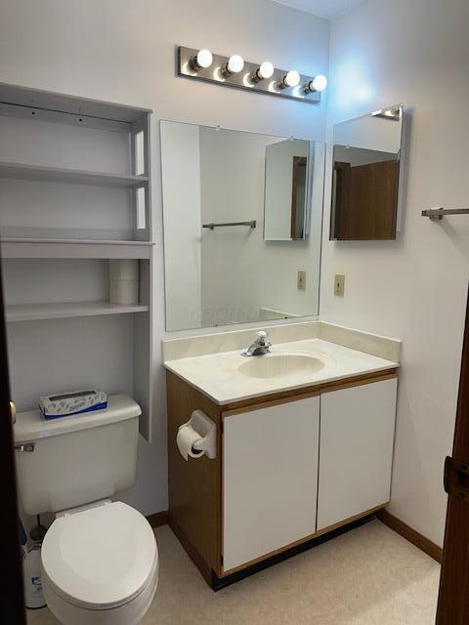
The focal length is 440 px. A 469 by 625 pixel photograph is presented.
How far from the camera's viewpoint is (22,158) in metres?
1.66

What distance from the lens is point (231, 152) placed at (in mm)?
2084

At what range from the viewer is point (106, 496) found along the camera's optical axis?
5.91 ft

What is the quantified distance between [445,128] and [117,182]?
52.8 inches

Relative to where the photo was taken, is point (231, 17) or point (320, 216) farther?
point (320, 216)

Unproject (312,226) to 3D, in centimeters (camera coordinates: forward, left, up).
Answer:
(242, -43, 48)

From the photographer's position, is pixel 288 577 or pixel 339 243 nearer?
pixel 288 577

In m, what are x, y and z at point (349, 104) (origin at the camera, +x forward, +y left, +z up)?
(2.20, -0.58, 1.04)

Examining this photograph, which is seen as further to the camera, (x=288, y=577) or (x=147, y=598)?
(x=288, y=577)

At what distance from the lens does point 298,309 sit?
2426 mm

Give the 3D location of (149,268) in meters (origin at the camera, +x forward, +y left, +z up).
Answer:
(1.75, 0.34, 0.18)

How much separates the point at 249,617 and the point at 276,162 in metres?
2.01

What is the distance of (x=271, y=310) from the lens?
2.34 meters

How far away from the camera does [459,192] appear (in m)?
1.73

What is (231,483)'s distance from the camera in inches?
65.1

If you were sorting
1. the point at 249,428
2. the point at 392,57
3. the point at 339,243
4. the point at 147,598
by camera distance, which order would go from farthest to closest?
the point at 339,243
the point at 392,57
the point at 249,428
the point at 147,598

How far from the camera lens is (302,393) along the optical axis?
178 centimetres

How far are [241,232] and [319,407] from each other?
0.93 m

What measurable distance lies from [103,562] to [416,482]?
1410 millimetres

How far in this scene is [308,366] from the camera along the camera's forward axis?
7.10 feet

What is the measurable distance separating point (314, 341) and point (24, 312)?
1.49 meters

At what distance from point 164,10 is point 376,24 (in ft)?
3.16

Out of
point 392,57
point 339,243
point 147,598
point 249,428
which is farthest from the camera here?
point 339,243
